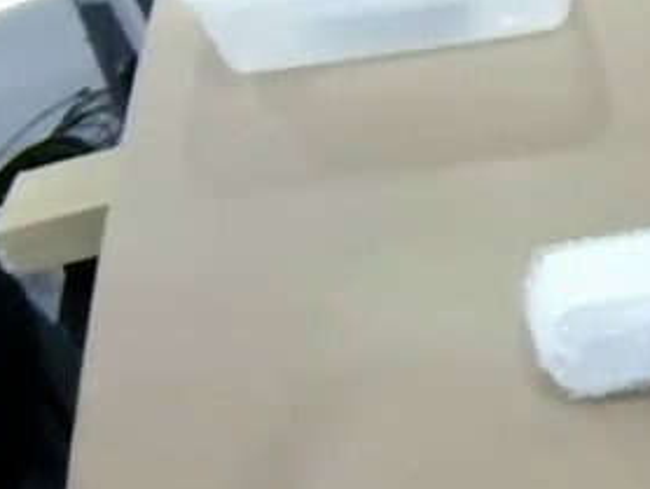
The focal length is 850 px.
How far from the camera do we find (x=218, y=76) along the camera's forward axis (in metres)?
0.744

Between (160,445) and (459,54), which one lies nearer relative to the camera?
(160,445)

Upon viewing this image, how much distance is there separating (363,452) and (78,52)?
2227 mm

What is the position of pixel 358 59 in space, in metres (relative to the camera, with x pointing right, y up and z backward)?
(0.026, 0.157, -0.712)

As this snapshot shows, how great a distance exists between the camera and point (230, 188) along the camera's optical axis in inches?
25.81

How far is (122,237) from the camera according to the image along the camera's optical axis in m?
0.654

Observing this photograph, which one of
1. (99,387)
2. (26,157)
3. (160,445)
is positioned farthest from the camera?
(26,157)

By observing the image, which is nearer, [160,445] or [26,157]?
[160,445]

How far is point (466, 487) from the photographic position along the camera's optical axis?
469mm

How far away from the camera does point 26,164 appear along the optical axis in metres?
2.091

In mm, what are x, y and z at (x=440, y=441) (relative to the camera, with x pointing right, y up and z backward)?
(68, -116, -491)

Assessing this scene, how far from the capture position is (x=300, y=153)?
661 mm

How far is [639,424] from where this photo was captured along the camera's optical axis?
46.5 centimetres

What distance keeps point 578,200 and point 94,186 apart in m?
1.310

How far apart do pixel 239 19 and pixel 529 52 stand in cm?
23.5

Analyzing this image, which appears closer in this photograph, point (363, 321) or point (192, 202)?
point (363, 321)

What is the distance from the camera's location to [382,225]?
599 millimetres

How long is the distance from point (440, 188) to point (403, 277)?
79 mm

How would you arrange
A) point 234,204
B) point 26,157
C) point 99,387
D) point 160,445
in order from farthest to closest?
point 26,157 → point 234,204 → point 99,387 → point 160,445

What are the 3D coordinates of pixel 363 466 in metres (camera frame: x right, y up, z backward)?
(0.022, -0.132, -0.493)

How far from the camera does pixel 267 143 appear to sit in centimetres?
67.6

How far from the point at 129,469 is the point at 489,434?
0.233 meters

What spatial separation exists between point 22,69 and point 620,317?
2424 millimetres
